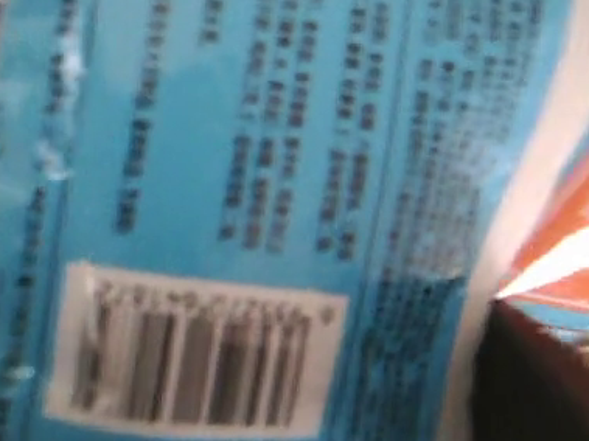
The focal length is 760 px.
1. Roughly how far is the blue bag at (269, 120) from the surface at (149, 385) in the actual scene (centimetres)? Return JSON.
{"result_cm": 3.1}
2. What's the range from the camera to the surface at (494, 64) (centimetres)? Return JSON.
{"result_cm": 9.2}
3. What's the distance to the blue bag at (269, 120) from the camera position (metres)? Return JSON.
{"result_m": 0.083}
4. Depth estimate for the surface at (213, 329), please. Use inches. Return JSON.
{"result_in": 3.3}
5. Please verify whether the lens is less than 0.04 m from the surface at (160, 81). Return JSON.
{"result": false}
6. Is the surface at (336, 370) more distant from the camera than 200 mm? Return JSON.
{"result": false}
